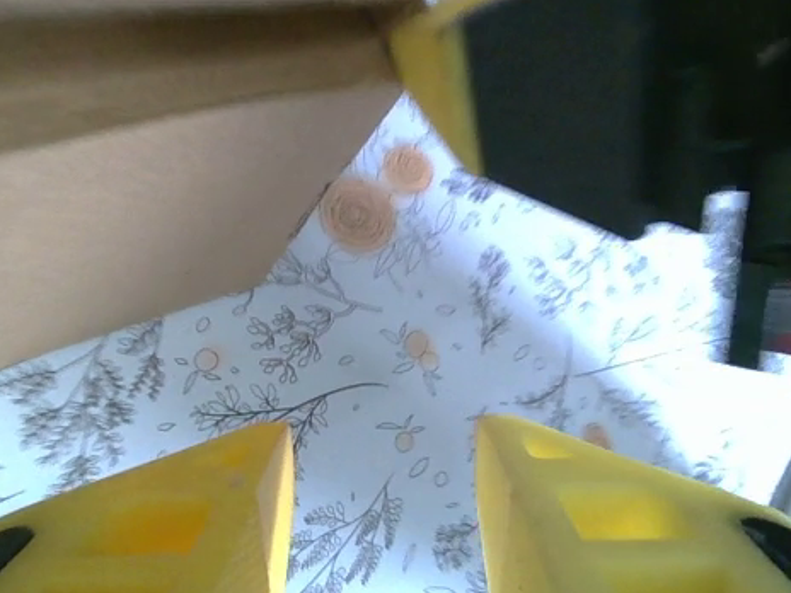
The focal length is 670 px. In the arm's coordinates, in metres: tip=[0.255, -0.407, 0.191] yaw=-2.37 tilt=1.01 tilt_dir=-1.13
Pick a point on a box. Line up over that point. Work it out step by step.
Box: pixel (79, 149)
Where the gripper would land: (162, 512)
Gap right in the picture ≈ -0.048 m
Gap up in the picture ≈ 0.054 m
Picture right, in the arm's axes = (cos(yaw), sin(yaw)) = (cos(-2.37), sin(-2.37)) = (-0.717, -0.697)
Picture up, in the arm's axes = (-sin(yaw), cos(yaw)) = (0.697, -0.717)
Move = gap right × picture right + gap up × picture up = -0.048 × (-0.717, -0.697) + 0.054 × (0.697, -0.717) = (0.072, -0.005) m
New position = tip + move = (0.255, -0.407) + (0.072, -0.005) = (0.327, -0.412) m
Length of the move = √(0.072² + (-0.005)²) = 0.072 m
Lined up before the move (within 0.02 m)? 0.072 ≥ 0.02, so no
